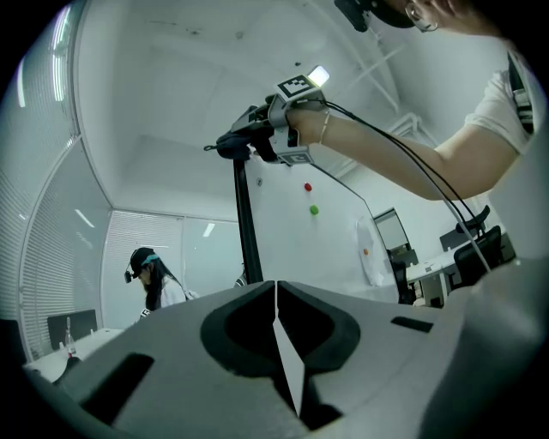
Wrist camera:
Would the point at (328, 242) be farther from the viewpoint than the point at (232, 270)? Answer yes or no. no
Looking at this photo, what's the depth of the point at (374, 177)? Reply in plain English. I'd estimate 2.04 m.
Depth ordering question: the point at (310, 261) in front of the point at (385, 210) relative to the camera? Answer yes or no. yes
